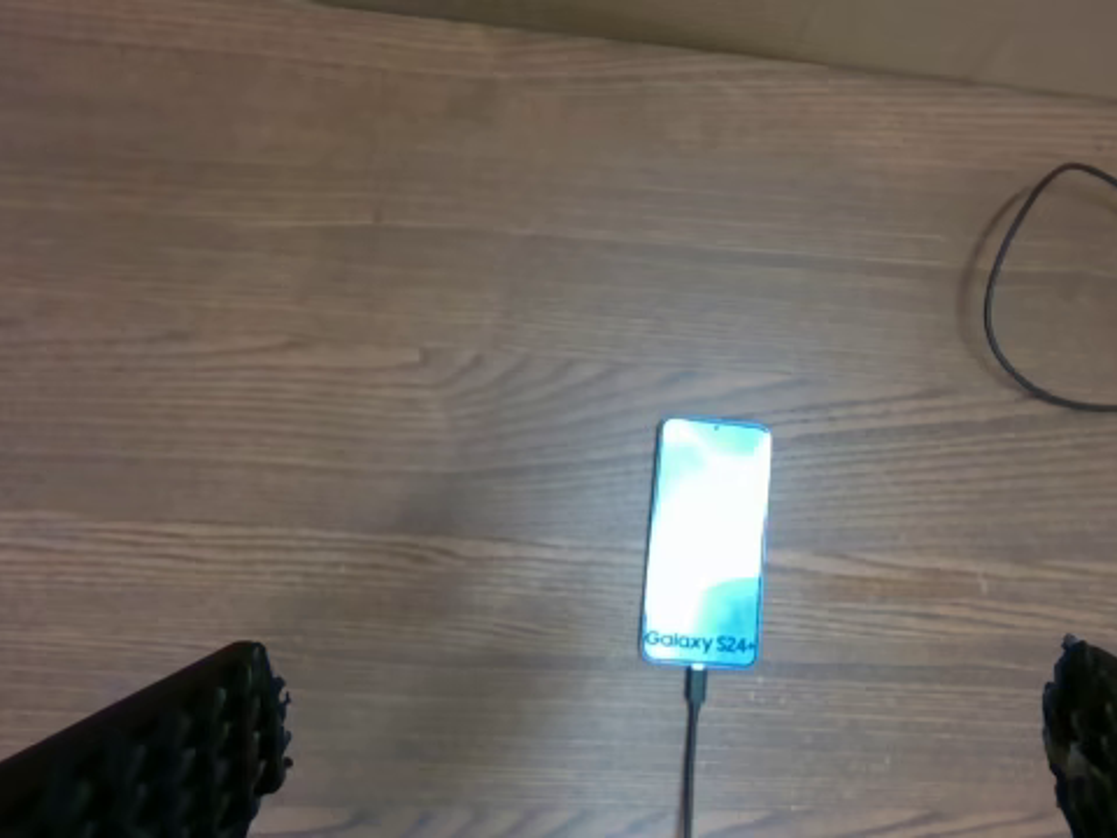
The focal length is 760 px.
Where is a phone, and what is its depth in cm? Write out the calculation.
Pixel: (706, 534)
Edge pixels: (697, 664), (717, 420)
Span in the image = √((717 - 697)² + (664 - 420)²) = 245 px
Real span ≈ 15.7 cm
Distance from the camera = focal length × real span / span in the image = 760 × 15.7 / 245 = 48.7 cm
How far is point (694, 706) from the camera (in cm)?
47.5
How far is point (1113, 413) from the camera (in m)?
0.559
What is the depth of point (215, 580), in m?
0.458
